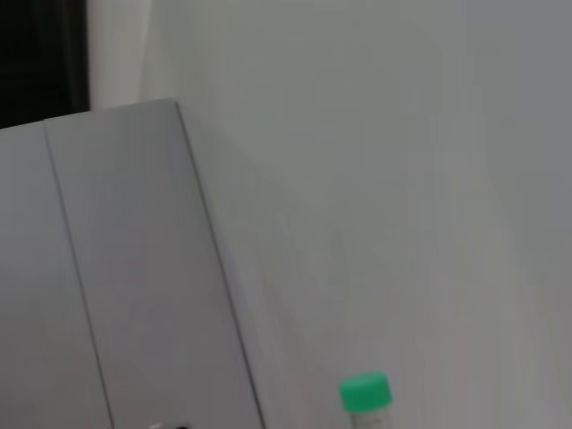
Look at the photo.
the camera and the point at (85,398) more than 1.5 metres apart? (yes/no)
No.
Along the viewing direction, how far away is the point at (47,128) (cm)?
Looks like 117.1 centimetres.
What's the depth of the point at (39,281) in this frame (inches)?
About 43.7 inches.
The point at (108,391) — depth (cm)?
It's roughly 110.0 centimetres from the lens.
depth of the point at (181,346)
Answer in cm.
The depth is 115.5 centimetres.
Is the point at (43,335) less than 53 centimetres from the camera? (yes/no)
No.
